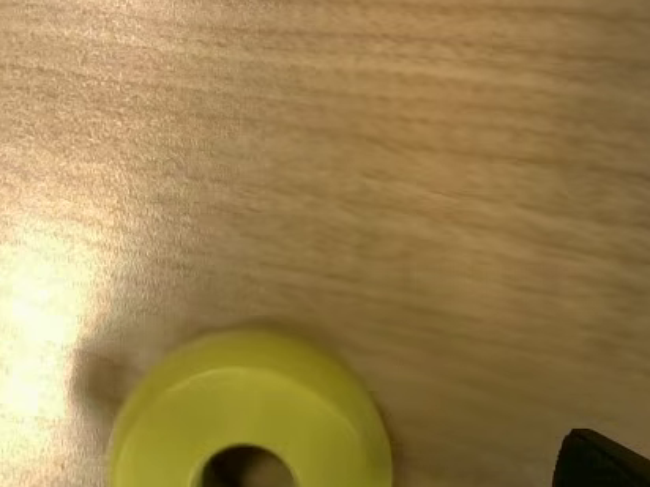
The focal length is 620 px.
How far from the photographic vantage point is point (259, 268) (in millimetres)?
114

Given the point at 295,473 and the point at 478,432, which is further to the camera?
the point at 478,432

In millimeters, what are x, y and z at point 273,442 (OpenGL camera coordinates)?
(-8, -31, -96)

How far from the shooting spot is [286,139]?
112 millimetres

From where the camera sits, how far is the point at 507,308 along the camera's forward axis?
0.116 m

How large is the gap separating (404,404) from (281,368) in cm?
3.1

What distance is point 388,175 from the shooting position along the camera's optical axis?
0.373ft

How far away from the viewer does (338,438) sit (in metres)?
0.097

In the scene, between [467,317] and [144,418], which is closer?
[144,418]

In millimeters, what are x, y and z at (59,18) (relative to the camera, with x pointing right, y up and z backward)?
(-49, 42, -109)

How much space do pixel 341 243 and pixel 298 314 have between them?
0.61 inches

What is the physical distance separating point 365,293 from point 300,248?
0.048ft

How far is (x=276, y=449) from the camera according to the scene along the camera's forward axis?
0.316 feet

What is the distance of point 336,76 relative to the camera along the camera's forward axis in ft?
0.367

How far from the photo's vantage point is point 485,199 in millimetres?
115

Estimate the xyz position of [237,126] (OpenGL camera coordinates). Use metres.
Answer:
(-0.016, 0.021, -0.112)

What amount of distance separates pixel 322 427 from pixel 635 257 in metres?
0.065

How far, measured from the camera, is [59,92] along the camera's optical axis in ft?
0.361

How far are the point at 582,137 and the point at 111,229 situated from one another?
0.088m

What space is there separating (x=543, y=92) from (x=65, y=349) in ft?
0.330

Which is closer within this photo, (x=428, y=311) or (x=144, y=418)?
(x=144, y=418)
